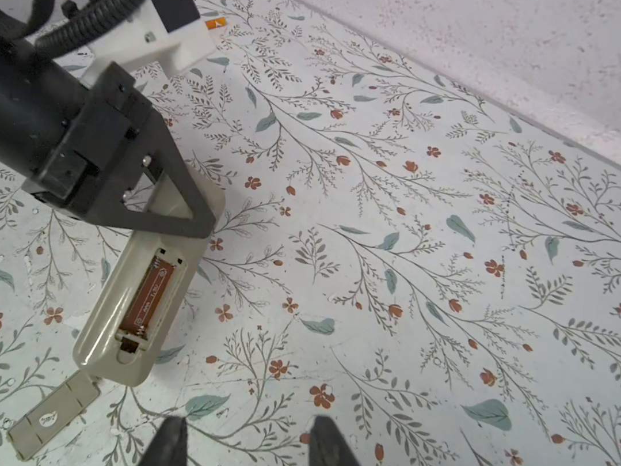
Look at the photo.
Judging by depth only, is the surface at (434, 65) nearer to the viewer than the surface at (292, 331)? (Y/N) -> N.
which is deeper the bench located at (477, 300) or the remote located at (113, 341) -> The bench.
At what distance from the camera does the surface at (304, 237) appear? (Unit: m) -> Approx. 0.364m.
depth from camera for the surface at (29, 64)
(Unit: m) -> Approx. 0.160m.
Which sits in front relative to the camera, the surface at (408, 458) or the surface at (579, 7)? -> The surface at (408, 458).
